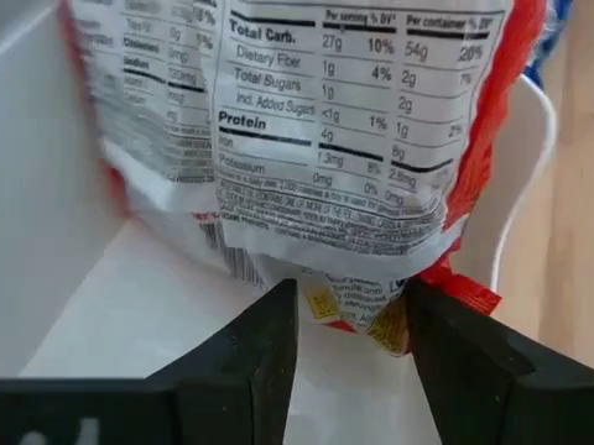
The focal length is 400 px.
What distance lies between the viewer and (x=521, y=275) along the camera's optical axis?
153mm

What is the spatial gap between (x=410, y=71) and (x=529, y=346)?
0.051m

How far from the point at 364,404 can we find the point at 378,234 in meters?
0.070

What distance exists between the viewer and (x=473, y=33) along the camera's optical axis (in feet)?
0.207

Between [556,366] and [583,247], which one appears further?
[583,247]

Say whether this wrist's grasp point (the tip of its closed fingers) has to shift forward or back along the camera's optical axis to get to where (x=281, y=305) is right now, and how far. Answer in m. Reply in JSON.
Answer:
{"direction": "back", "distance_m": 0.021}

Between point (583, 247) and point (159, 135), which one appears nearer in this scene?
point (159, 135)

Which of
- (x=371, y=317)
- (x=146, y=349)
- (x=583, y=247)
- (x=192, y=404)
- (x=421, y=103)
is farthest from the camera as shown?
(x=583, y=247)

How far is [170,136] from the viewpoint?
112 mm

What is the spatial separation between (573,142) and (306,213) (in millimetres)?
170

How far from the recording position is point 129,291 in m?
0.147

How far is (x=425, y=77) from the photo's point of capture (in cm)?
6.8

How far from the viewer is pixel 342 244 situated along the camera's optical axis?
0.295 feet

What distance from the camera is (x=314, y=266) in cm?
9.6

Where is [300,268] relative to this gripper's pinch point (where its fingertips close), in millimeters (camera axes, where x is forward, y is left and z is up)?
(-4, 15, 7)

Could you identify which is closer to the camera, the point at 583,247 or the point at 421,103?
the point at 421,103

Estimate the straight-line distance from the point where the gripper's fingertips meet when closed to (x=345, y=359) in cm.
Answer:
3.7

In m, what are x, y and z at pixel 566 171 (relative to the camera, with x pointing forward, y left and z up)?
(0.179, -0.125, 0.024)

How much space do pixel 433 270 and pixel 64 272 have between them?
0.398ft

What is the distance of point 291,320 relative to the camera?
0.288ft

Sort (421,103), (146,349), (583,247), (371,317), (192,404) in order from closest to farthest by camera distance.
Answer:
(192,404) < (421,103) < (371,317) < (146,349) < (583,247)

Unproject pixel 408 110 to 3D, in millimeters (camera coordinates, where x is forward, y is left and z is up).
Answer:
(72, -20, 20)

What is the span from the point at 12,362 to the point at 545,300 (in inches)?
7.38

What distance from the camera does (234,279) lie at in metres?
0.149

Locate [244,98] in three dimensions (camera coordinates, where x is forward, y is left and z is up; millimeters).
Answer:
(84, 11, 26)

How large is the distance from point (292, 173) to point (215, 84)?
0.081 feet

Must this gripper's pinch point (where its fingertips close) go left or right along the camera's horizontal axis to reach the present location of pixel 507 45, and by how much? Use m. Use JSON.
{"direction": "right", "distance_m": 0.022}
